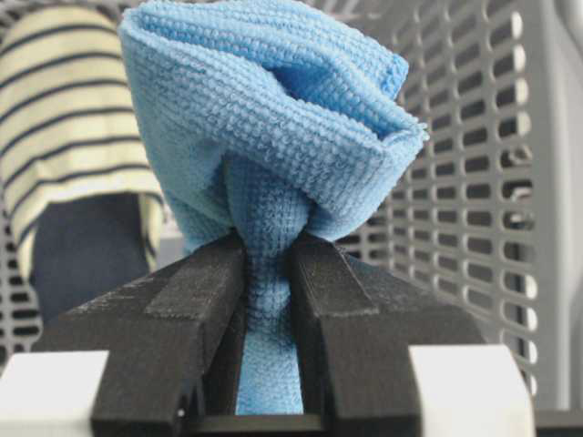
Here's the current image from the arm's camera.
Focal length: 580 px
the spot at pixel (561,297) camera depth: 29.2 cm
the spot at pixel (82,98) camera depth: 37.2 cm
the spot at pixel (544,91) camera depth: 28.9 cm
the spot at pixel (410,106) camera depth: 44.0 cm
